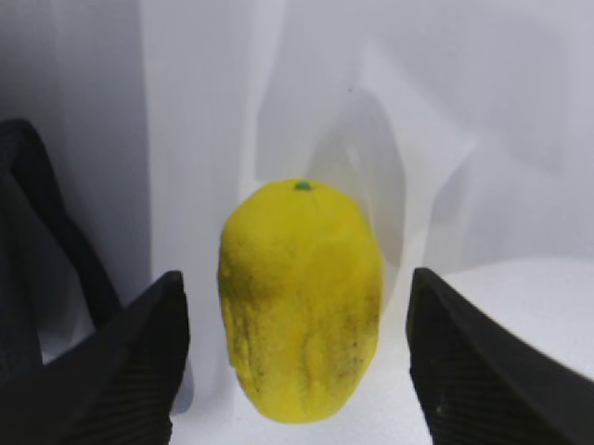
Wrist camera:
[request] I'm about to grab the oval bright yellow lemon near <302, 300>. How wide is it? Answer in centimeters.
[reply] ~4.6 cm.
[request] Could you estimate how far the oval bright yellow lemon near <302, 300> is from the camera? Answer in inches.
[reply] ~4.6 in.
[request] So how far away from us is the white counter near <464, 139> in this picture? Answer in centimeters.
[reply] ~12.3 cm.
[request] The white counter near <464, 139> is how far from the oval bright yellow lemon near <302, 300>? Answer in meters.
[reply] ~0.061 m.
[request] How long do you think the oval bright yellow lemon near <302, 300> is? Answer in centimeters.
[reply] ~6.7 cm.
